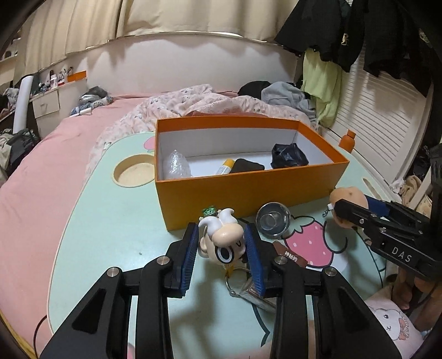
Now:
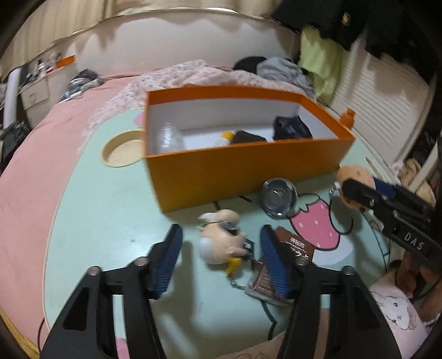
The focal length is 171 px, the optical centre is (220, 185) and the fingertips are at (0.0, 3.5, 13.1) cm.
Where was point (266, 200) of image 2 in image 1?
[262, 222]
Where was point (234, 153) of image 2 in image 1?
[234, 180]
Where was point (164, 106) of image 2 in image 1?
[172, 134]
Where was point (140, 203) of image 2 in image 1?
[146, 221]
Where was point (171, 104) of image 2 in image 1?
[178, 132]
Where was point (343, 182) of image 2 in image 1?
[335, 203]
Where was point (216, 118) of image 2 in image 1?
[219, 145]
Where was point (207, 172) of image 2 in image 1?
[209, 197]
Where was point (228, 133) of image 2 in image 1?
[229, 161]
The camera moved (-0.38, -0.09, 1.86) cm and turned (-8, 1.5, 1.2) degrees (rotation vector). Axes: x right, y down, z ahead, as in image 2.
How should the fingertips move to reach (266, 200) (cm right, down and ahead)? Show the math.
In image 1: (262, 222)
Lens distortion: small
With the camera's turn undone = (262, 222) rotated by (8, -1.5, -1.2) degrees = (257, 197)
Shift in x = 257 - 266 = -9 px, too small to triangulate
Depth: about 15.7 cm
Right of the camera: about 4.4 cm
Down from the camera: about 1.5 cm
Offset = (right, down, depth) - fingertips = (4.4, 1.5, 15.7) - (0.0, 3.5, 13.1) = (4.4, -2.0, 2.6) cm
Between the fingers? no
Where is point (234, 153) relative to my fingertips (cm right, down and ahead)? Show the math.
In image 1: (234, 180)
Lens distortion: small
With the camera's turn undone = (234, 180) rotated by (8, -1.5, -1.2) degrees = (229, 156)
Shift in x = 229 - 234 = -5 px, too small to triangulate
Depth: about 11.6 cm
Right of the camera = (x - centre x) * depth / focal length = (234 - 220) * 11.6 / 171 = 0.9 cm
Down from the camera = (y - centre y) * depth / focal length = (153 - 185) * 11.6 / 171 = -2.2 cm
Offset = (right, down, depth) - fingertips = (0.9, -2.2, 11.6) - (0.0, 3.5, 13.1) = (0.9, -5.7, -1.5) cm
Between the fingers? no
